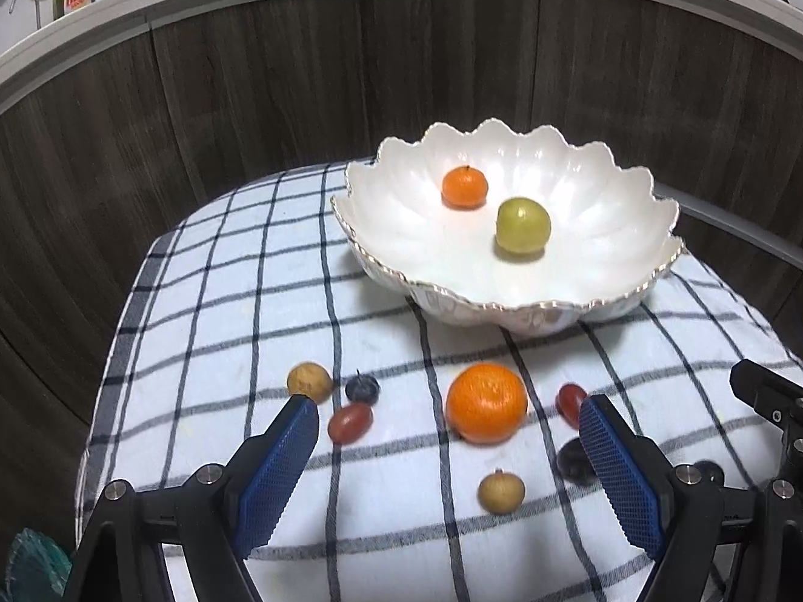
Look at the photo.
Query: If the photo were rotated a quarter turn clockwise, would the white scalloped bowl at (x=612, y=243) end up nearer the top or bottom?
Result: bottom
Query: Which direction of camera yaw, right or left, would bring the white scalloped bowl at (x=612, y=243) closer to the middle of the image?
Result: right
